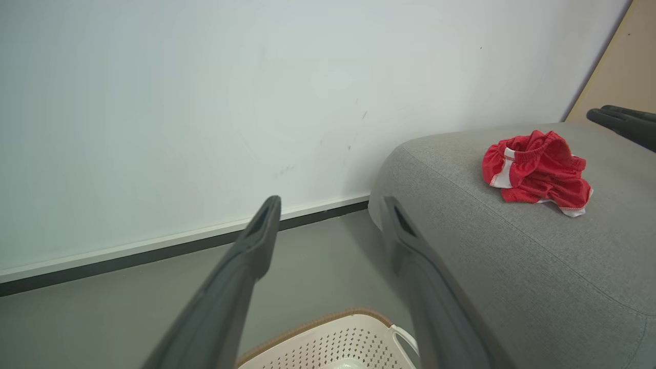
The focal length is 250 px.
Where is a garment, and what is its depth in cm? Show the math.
Pixel: (531, 167)
Edge pixels: (531, 202), (547, 133)
Apparent span = √((547 − 531)² + (202 − 133)²) = 71 px
Physical span ≈ 11.2 cm
Depth = focal length × physical span ÷ apparent span = 250 × 11.2 ÷ 71 = 39.4 cm
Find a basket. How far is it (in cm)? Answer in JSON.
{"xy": [349, 340], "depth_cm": 45.6}
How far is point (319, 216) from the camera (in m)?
0.773
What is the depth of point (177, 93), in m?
0.433
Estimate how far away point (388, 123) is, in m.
0.700
